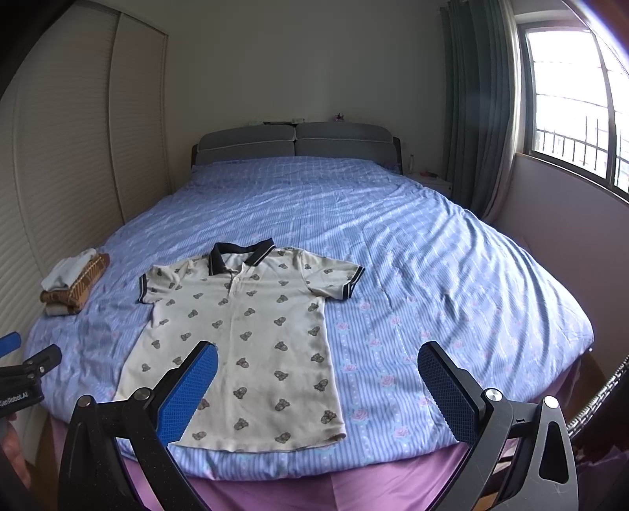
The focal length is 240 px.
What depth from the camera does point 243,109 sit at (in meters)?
1.867

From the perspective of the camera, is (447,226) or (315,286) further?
(447,226)

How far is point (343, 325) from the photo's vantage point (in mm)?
429

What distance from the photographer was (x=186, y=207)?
984mm

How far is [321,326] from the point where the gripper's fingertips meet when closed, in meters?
0.298

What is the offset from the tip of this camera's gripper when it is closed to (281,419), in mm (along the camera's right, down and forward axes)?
(-52, 169, 158)

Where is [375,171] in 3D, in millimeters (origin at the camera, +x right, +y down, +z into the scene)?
(404, -699, 1573)

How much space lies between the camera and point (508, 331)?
1.263 ft

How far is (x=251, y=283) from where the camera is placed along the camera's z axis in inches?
20.43

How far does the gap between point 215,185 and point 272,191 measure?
0.576 meters

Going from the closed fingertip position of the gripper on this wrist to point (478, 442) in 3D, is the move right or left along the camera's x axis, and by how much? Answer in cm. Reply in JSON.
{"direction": "right", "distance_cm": 4.3}

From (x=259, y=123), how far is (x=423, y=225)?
6.375ft

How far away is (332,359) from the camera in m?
0.374

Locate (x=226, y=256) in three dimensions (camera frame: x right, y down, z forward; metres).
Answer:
(-0.238, -0.035, 0.595)

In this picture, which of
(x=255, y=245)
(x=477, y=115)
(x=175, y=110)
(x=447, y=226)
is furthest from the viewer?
(x=175, y=110)

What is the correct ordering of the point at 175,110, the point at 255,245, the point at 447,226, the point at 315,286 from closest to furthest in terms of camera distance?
1. the point at 315,286
2. the point at 255,245
3. the point at 447,226
4. the point at 175,110

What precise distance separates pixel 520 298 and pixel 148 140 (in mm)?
2715

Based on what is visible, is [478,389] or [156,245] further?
[156,245]

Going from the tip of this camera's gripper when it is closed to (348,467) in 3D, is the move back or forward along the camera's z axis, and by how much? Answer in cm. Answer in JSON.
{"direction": "forward", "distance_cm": 8.9}

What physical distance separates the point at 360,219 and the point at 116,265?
844 millimetres

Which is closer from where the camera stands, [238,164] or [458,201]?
[238,164]

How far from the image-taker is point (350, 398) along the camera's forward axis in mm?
306

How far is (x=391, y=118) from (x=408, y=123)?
18.7 centimetres

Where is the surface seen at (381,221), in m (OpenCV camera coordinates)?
(0.219, -0.169, 0.803)

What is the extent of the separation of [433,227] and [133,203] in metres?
2.154

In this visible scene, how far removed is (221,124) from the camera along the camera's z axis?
191.3 centimetres

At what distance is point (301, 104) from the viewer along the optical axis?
190.1 centimetres
